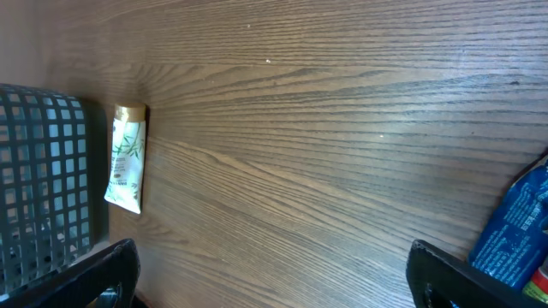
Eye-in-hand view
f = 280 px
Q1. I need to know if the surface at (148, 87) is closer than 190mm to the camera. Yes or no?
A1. no

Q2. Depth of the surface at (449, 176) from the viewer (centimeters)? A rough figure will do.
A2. roughly 23cm

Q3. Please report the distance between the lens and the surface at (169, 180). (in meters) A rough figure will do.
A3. roughly 0.47m

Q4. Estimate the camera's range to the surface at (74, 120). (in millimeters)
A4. roughly 522mm

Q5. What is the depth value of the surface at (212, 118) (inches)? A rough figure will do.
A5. roughly 15in

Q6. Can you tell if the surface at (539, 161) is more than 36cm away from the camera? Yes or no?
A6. no

